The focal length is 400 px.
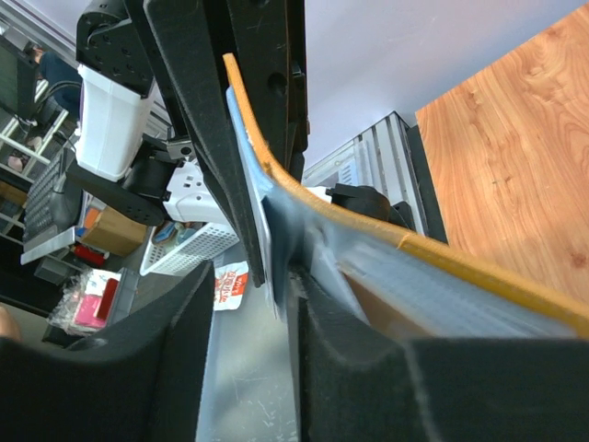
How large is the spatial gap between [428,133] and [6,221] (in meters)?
4.768

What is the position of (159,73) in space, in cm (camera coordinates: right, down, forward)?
(-6.1, -6.6, 17.3)

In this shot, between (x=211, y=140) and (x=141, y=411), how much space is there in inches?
4.39

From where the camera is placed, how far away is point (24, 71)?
510 mm

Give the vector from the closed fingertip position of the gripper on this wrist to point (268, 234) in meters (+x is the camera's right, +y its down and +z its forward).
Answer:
(0.007, -0.014, -0.005)

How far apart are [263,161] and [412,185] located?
19.98 inches

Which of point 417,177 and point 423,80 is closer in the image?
point 417,177

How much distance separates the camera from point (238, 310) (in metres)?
0.752

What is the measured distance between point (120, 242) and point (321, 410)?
4527 mm

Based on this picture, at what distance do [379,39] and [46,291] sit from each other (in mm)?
4482

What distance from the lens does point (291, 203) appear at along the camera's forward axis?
12.0 cm

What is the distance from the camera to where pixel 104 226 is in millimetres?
3987

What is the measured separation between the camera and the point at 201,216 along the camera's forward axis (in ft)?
1.528

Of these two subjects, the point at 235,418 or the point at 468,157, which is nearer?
the point at 468,157

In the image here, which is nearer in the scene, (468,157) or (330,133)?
(468,157)

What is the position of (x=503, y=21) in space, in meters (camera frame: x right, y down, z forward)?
(0.301, -0.288, 0.588)

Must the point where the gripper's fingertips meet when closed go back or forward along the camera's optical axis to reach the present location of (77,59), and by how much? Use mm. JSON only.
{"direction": "forward", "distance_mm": 121}

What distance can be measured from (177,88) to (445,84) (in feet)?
2.024

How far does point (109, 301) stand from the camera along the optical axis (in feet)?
11.373

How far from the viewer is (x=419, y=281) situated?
3.84 inches

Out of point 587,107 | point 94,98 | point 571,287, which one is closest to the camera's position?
point 94,98

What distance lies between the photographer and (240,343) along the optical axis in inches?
27.67

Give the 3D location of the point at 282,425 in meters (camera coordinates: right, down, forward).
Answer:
(-0.017, 0.280, 0.540)

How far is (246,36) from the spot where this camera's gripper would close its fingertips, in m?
0.089

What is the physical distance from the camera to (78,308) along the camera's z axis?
11.019ft

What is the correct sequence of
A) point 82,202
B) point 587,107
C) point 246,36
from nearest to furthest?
point 246,36, point 587,107, point 82,202

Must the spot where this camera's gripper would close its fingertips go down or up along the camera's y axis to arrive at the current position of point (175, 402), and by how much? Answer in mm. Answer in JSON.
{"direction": "down", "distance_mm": 27}
